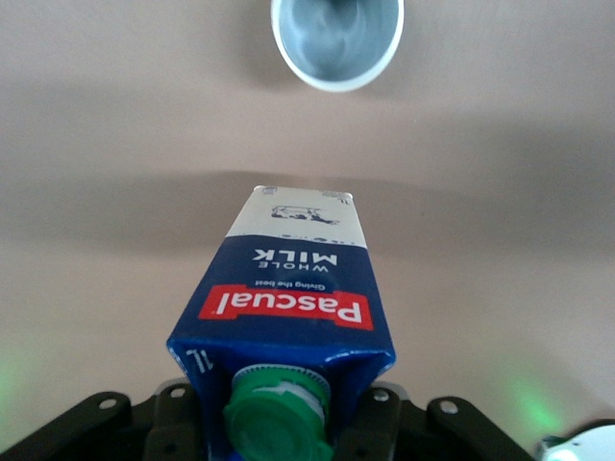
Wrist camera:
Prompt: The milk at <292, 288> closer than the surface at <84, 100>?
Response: Yep

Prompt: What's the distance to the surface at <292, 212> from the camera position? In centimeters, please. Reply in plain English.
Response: The camera is separated from the surface at <292, 212> by 20.4 cm.

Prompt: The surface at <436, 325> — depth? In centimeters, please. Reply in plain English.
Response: From the viewpoint of this photo, the surface at <436, 325> is 47.5 cm away.

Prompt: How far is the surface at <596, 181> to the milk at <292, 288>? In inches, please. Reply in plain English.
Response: The estimated distance from the milk at <292, 288> to the surface at <596, 181> is 16.5 in.

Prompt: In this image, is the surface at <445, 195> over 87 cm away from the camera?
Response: Nope

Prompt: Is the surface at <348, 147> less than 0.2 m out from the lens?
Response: Nope

